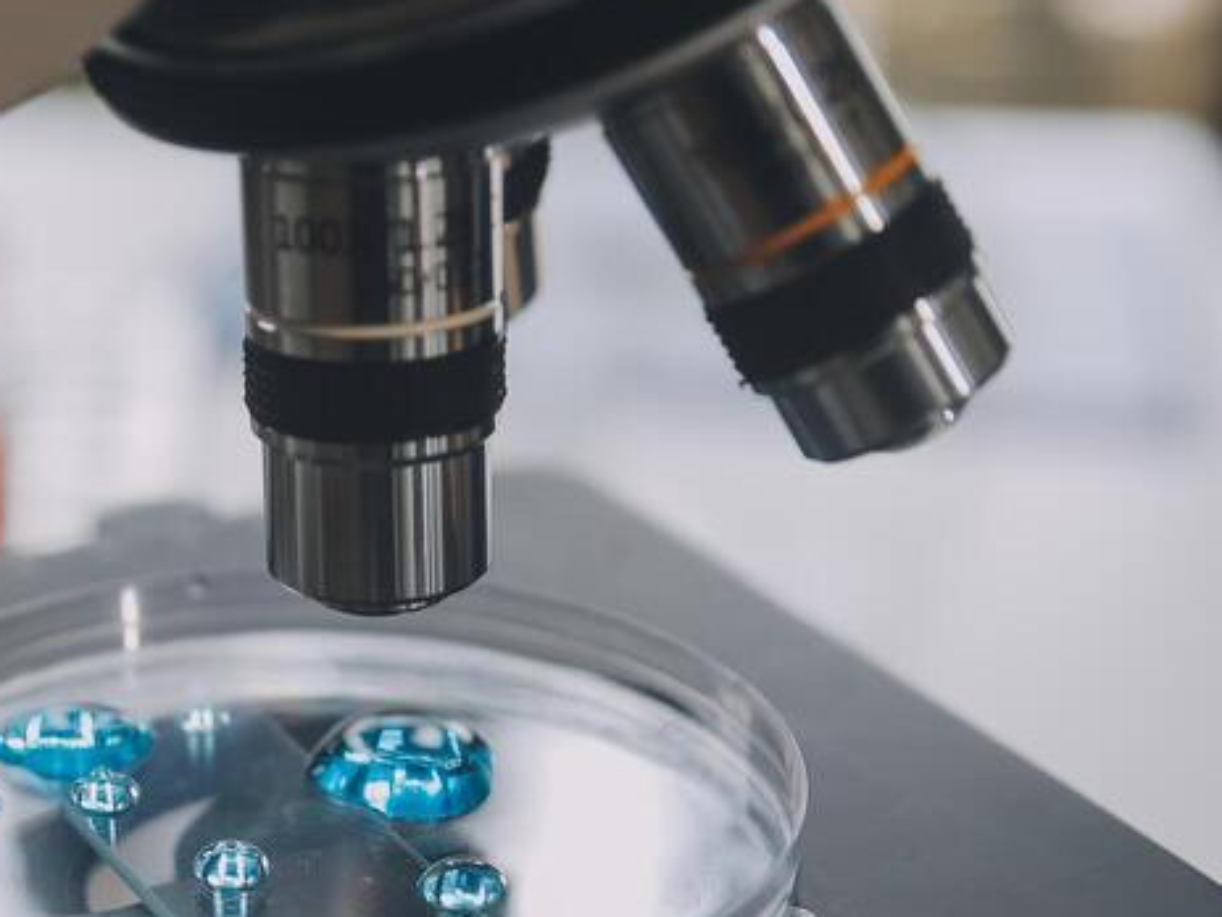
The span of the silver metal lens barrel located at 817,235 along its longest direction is 3.6 centimeters.
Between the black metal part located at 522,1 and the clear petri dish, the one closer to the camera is the black metal part.
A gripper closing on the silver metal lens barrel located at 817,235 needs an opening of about 2.1 centimeters.
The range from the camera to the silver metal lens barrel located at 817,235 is 31.2 centimeters.
